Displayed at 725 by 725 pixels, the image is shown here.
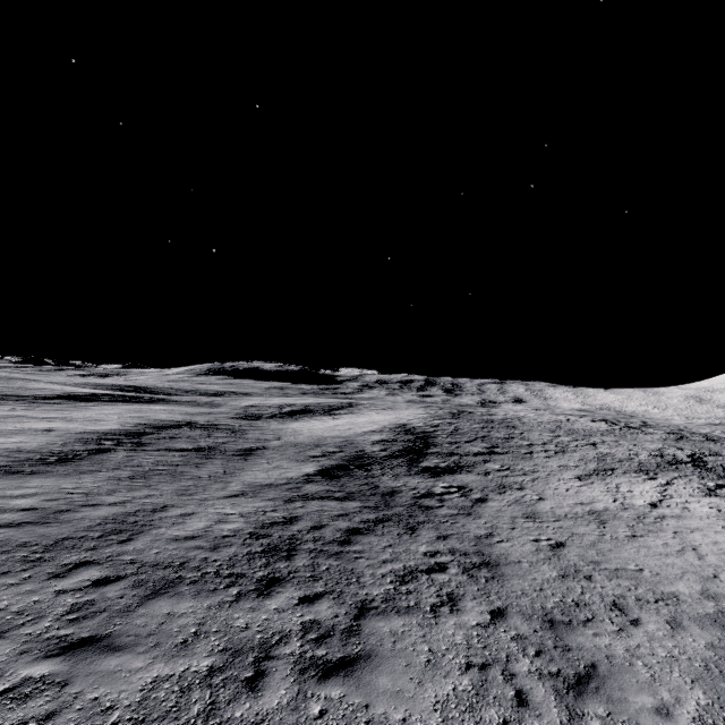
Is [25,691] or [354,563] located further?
[354,563]

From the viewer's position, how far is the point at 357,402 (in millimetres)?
56594

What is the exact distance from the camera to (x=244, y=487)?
15062mm

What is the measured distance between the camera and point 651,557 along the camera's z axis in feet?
38.5

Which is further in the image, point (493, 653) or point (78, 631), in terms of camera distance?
point (493, 653)

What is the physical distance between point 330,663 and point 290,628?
3.57 feet

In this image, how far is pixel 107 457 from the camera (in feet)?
55.3

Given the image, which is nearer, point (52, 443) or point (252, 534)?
point (252, 534)

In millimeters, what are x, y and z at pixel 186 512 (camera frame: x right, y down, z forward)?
(-5630, 4797, 11586)

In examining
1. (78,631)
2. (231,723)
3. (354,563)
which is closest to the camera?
(231,723)

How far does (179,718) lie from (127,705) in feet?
2.42

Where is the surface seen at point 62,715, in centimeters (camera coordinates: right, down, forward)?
(-371, 437, 449)

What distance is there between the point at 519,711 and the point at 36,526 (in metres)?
11.5

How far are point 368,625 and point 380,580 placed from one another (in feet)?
6.07

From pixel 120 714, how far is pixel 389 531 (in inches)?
338

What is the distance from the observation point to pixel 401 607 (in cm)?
778

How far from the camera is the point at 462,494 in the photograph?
675 inches

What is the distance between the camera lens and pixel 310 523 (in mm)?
11953

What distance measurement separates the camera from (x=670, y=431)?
4009cm

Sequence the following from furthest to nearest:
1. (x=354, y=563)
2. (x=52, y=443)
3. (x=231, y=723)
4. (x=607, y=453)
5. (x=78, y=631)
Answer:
(x=607, y=453) > (x=52, y=443) > (x=354, y=563) > (x=78, y=631) > (x=231, y=723)

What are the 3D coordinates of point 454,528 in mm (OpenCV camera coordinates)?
(3311, 5952, 13000)

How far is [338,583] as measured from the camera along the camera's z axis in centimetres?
842

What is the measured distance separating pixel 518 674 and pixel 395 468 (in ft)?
47.9
